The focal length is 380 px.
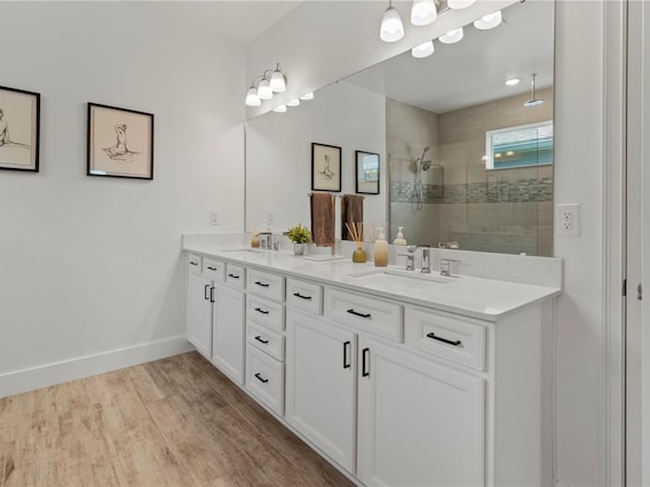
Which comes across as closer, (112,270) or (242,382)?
(242,382)

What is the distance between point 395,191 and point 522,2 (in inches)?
38.6

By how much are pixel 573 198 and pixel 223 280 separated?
1.98 metres

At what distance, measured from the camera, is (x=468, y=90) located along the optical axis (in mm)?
1718

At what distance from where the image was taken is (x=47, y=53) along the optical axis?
8.25ft

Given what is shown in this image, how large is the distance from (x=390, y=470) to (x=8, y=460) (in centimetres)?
175

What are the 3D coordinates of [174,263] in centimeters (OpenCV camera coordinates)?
(-120, 16, 309)

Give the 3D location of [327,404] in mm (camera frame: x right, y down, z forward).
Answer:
(13, 683, 1622)

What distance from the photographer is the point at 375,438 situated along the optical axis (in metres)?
1.42

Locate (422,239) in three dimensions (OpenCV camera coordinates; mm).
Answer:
(504, -20, 1951)

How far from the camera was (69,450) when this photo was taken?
1859mm

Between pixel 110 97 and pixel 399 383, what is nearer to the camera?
pixel 399 383

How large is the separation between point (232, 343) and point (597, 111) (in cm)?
215

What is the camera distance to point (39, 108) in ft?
8.09

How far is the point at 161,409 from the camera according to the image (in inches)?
88.0

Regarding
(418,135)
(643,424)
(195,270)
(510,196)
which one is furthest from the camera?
(195,270)

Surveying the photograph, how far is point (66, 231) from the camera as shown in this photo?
2.61 metres

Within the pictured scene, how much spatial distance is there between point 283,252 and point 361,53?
1466 millimetres

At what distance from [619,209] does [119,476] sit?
224 centimetres

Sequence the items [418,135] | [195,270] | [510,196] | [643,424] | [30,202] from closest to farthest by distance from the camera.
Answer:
[643,424]
[510,196]
[418,135]
[30,202]
[195,270]

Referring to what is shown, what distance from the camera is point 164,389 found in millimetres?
2495

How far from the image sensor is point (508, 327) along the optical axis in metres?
1.14

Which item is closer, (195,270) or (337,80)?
(337,80)
